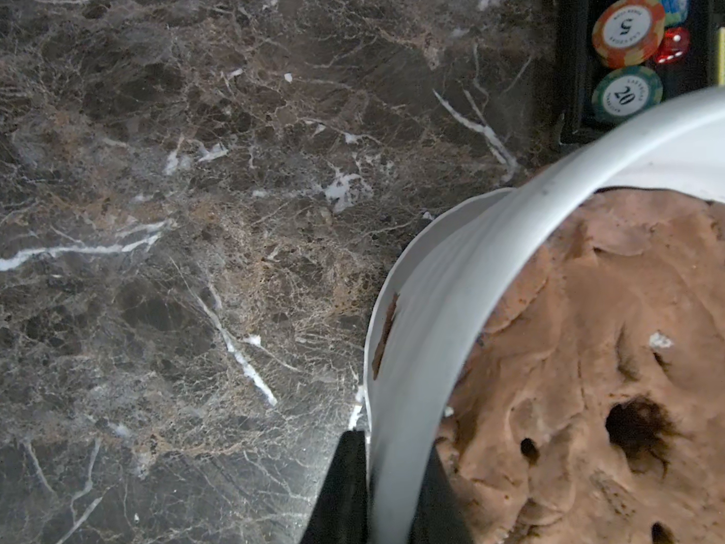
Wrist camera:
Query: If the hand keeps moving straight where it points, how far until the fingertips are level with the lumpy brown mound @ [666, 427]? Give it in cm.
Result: approx. 1.5 centimeters
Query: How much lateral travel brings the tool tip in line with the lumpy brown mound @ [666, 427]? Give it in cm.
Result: right 9.2 centimeters
